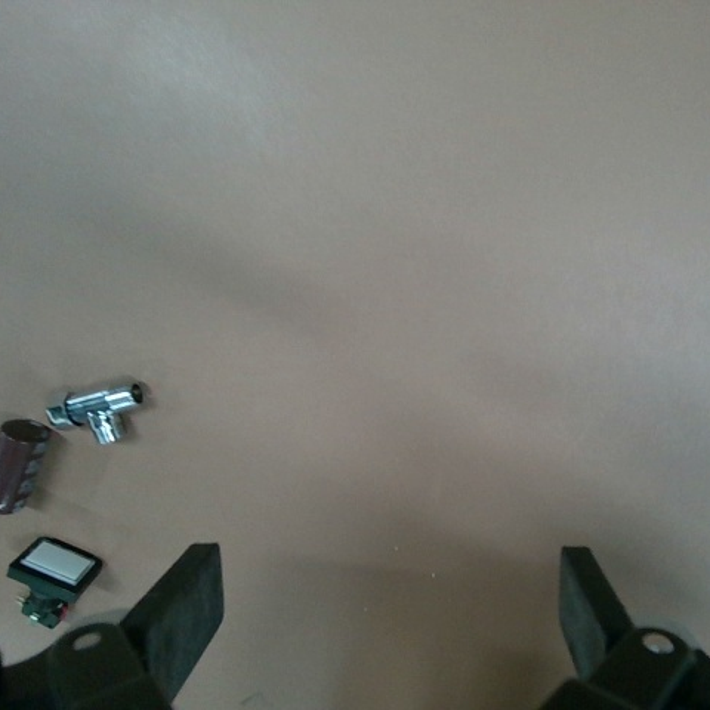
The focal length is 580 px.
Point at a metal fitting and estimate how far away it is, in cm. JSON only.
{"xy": [101, 407], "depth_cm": 38.4}
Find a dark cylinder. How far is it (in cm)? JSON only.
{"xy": [22, 443], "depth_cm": 38.4}
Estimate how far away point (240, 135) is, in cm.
36.6
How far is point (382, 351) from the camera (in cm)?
39.7
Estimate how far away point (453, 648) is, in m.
0.45
